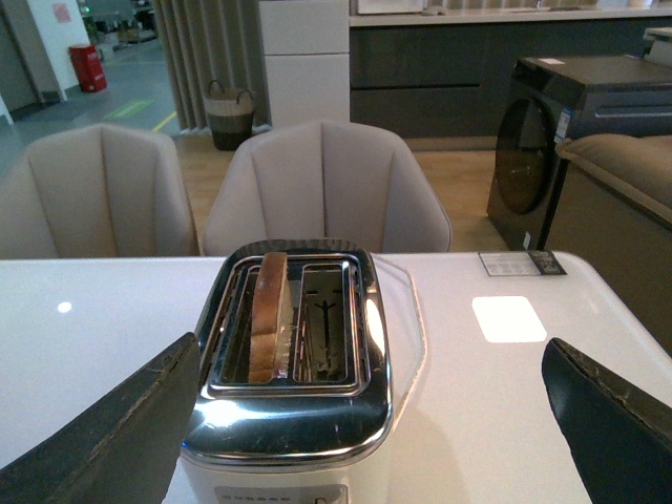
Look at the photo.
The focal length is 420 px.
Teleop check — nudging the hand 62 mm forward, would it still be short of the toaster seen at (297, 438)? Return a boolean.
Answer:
True
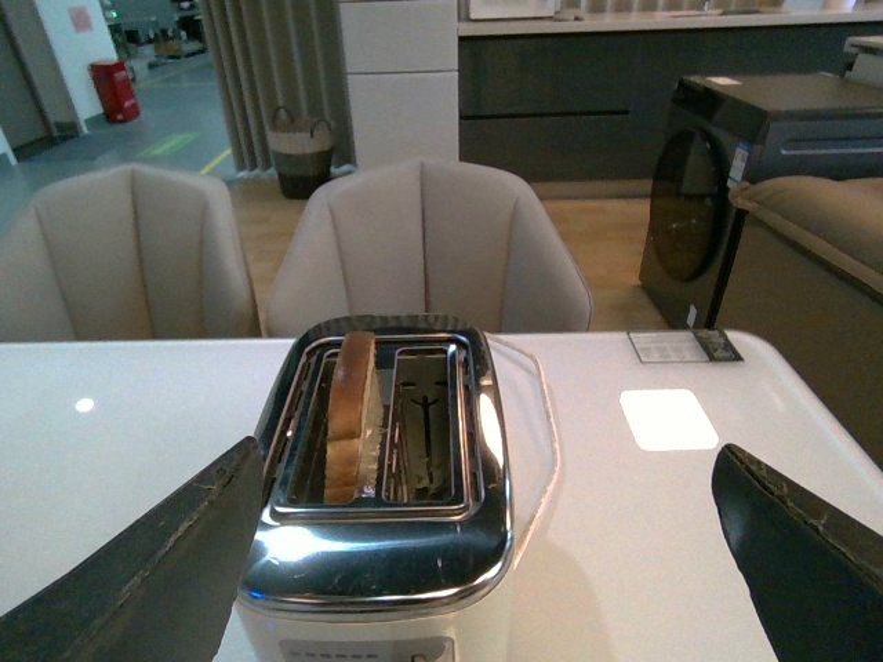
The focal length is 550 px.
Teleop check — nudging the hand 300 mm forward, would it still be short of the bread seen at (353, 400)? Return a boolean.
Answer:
False
